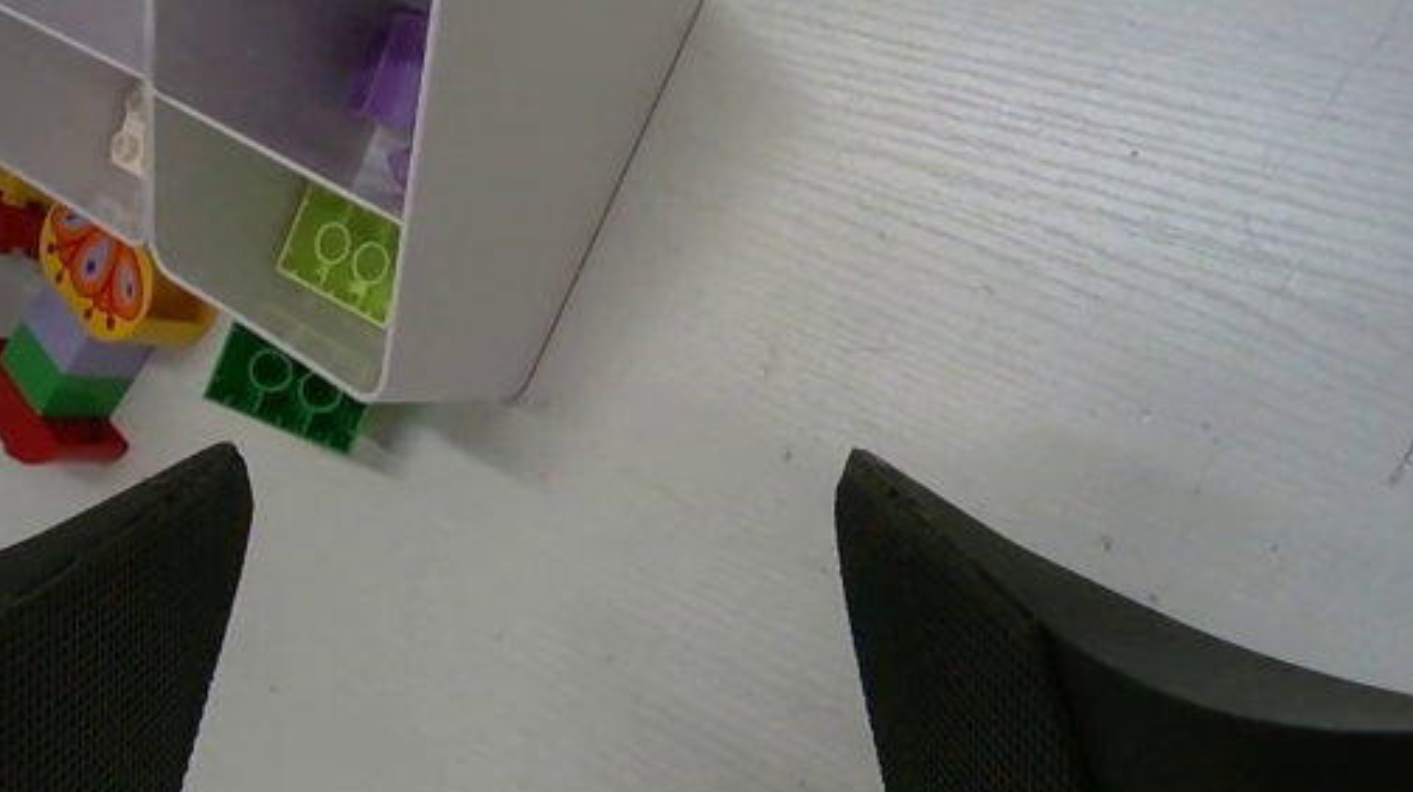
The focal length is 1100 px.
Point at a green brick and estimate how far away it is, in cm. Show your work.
Position in the image: (51, 391)
Edges: (3, 356), (113, 412)
Size in the image = √((113 - 3)² + (412 - 356)²) = 123 px
Actual size ≈ 4.3 cm
Distance from the camera = focal length · actual size / size in the image = 1100 · 4.3 / 123 = 38.5 cm
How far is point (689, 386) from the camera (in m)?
0.317
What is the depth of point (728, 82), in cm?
31.7
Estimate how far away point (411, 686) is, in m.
0.352
